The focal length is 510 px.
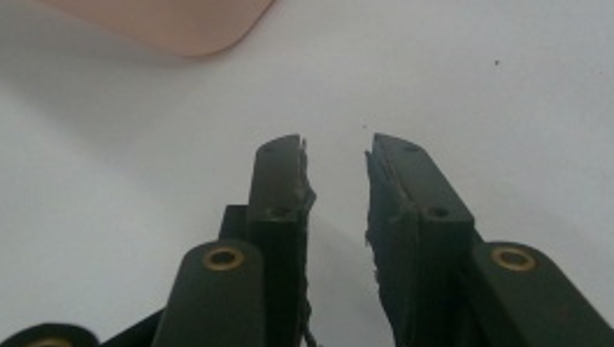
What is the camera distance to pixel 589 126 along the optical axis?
0.145m

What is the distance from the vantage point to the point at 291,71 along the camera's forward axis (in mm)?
169

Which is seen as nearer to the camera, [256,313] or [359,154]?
[256,313]

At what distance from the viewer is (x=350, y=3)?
180mm

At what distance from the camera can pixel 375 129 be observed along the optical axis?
15.4 centimetres

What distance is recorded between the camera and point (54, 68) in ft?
0.604

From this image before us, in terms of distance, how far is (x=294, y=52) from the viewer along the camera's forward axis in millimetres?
173

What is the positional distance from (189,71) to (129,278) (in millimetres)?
74

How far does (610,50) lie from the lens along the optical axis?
0.157 meters

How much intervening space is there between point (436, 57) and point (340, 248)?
7.2cm

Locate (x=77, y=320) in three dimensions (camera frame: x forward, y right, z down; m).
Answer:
(0.137, -0.062, 0.040)

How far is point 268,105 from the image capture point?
0.535 ft

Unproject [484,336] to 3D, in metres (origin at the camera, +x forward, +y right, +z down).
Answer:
(0.068, 0.023, 0.021)

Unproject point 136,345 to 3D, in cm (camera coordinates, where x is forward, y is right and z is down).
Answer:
(6.5, -2.2, 2.2)

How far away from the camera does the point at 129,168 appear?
0.158 m

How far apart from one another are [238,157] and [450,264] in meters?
0.092

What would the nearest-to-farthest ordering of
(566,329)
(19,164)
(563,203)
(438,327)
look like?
1. (566,329)
2. (438,327)
3. (563,203)
4. (19,164)

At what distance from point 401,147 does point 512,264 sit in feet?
0.104

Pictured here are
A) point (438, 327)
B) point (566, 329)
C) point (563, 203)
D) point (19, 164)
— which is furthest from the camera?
point (19, 164)

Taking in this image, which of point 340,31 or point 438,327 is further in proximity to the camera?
point 340,31
